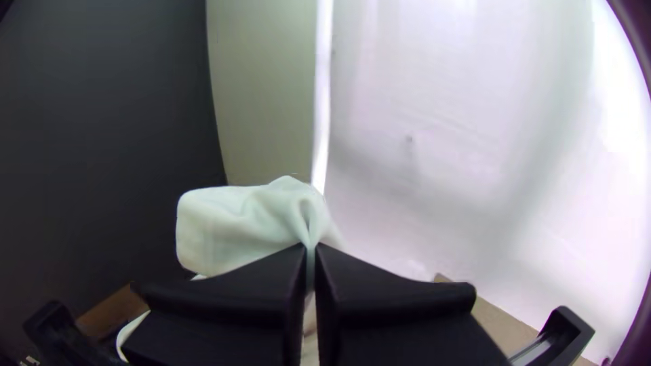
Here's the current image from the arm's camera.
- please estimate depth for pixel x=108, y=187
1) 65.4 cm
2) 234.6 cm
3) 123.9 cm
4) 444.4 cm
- 1
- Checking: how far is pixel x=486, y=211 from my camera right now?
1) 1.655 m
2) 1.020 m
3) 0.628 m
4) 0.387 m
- 4
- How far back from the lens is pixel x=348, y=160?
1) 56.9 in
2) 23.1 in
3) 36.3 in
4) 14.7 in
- 2
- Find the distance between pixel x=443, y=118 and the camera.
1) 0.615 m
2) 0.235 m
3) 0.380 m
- 3
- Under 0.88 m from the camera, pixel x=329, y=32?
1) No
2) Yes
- 2
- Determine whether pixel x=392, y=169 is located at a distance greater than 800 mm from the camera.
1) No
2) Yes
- 1
